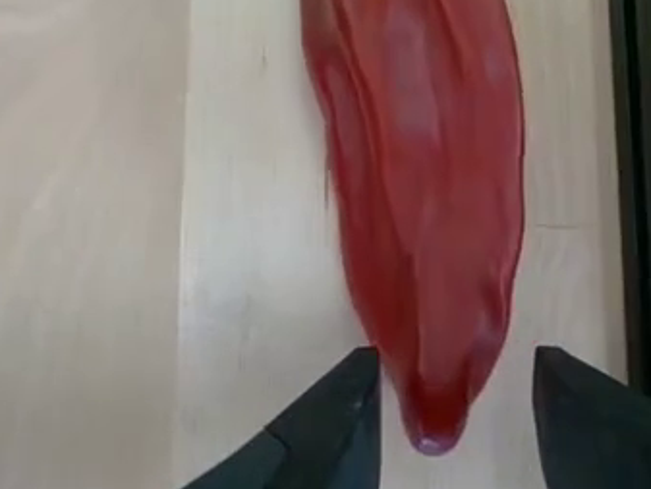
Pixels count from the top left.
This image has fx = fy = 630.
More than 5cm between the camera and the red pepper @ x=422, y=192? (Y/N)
Y

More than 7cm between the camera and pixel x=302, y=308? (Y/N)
Y

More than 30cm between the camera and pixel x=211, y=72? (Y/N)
N

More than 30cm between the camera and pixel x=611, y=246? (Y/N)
N

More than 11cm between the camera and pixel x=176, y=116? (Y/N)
Y

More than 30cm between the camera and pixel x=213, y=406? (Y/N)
N

